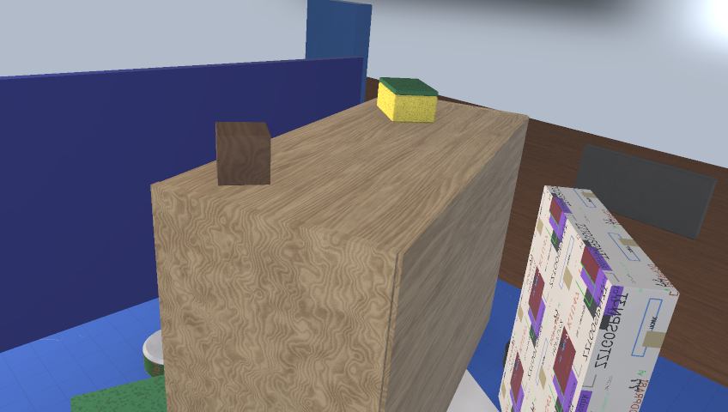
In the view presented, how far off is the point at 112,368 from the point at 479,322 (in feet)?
1.685

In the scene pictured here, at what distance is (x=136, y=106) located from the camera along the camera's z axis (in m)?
0.879

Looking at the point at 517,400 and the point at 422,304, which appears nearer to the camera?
the point at 422,304

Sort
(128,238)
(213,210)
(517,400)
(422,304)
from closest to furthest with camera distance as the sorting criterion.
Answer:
(213,210)
(422,304)
(517,400)
(128,238)

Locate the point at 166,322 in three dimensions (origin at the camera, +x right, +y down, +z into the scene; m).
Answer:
(-0.175, 0.103, 0.494)

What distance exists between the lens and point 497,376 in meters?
0.797

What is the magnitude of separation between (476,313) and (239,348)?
0.403 m

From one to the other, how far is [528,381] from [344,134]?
34.6 cm

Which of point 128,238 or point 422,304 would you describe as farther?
point 128,238

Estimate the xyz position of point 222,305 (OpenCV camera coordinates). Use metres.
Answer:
(-0.115, 0.081, 0.456)

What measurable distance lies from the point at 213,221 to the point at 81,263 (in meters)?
0.584

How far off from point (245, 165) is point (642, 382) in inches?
14.79

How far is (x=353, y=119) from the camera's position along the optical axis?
2.280 feet

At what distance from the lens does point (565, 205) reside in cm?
58.4

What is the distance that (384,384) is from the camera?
0.416 meters

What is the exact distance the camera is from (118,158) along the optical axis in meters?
0.886

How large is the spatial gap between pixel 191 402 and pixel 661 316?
0.413 meters

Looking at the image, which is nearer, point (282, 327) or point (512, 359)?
point (282, 327)

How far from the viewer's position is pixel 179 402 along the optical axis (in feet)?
1.718

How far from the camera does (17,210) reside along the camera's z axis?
0.805 meters

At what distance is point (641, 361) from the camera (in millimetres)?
457

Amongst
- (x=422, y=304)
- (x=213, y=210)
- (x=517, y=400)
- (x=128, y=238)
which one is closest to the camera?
(x=213, y=210)

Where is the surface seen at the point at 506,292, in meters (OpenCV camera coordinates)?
(0.261, 0.157, 1.017)
